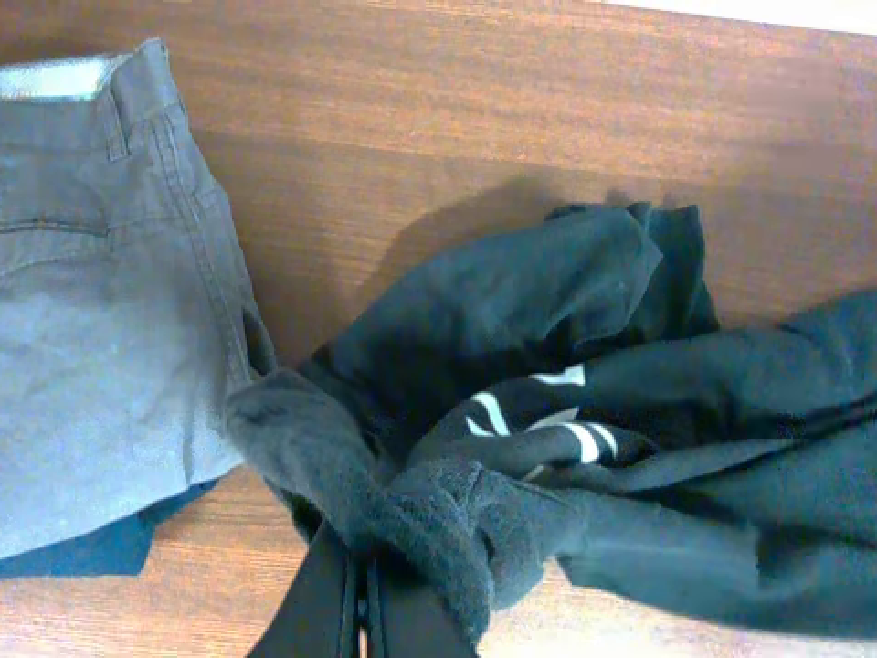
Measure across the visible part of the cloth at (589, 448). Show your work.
Real size ≈ 24.2 cm
Edge pixels: (588, 207), (590, 585)
Size in the image = √((590 − 588)² + (585 − 207)²) = 378 px
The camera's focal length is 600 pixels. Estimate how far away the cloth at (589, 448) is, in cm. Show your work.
Depth = focal length × real size / size in the image = 600 × 24.2 / 378 = 38.4 cm
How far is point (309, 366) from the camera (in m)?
0.380
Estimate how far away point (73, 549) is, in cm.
31.4
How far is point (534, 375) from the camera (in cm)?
37.6
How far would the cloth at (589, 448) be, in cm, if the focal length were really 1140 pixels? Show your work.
Depth = focal length × real size / size in the image = 1140 × 24.2 / 378 = 73.0 cm
